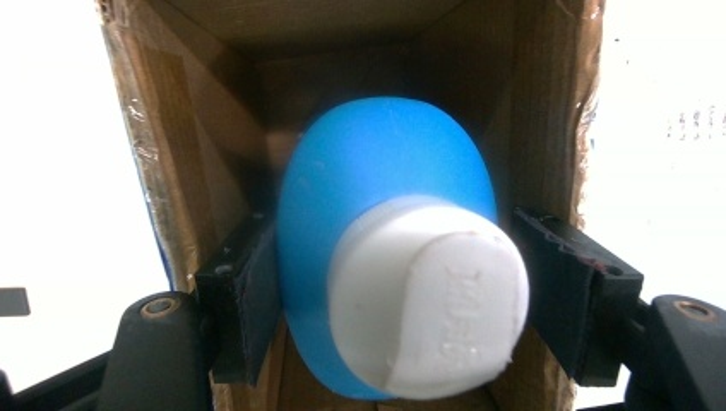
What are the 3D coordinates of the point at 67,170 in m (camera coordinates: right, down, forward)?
(-0.190, -0.023, 0.237)

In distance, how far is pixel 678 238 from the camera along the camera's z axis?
28.9cm

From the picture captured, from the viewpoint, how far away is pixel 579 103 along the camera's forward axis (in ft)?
0.281

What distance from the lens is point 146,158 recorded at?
7.4cm

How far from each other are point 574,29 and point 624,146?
0.750 ft

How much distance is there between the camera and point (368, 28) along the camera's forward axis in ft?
0.536

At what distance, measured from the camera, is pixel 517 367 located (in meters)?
0.120

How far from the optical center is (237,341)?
6.7cm

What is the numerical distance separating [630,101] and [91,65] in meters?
0.352

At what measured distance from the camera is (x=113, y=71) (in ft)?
0.225

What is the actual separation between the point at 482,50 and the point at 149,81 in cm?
10.2

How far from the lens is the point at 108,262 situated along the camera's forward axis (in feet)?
0.839

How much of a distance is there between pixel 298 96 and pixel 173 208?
0.166 m

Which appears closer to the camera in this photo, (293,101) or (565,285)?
(565,285)

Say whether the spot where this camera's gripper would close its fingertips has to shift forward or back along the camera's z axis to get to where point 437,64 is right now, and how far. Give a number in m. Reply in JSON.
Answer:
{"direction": "forward", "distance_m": 0.059}

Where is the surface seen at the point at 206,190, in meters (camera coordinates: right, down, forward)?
(-0.037, -0.004, 0.086)

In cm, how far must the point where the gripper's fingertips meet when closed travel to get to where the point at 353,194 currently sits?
4.3

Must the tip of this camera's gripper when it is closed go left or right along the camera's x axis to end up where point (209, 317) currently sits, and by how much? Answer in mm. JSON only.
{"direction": "left", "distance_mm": 37}

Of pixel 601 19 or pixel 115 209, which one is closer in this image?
pixel 601 19

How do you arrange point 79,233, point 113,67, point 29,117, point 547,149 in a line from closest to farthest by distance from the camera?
point 113,67 < point 547,149 < point 29,117 < point 79,233

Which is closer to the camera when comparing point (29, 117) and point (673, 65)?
point (29, 117)

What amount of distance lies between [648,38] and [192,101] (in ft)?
0.963

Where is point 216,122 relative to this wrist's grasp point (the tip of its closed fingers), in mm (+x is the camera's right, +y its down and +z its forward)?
(-57, -34, 5)

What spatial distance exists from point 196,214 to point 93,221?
0.224 metres

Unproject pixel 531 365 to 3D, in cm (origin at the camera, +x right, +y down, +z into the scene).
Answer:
(5.1, 4.8, 11.1)

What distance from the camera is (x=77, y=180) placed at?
0.784 ft

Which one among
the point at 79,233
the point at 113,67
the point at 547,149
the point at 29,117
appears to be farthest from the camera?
the point at 79,233
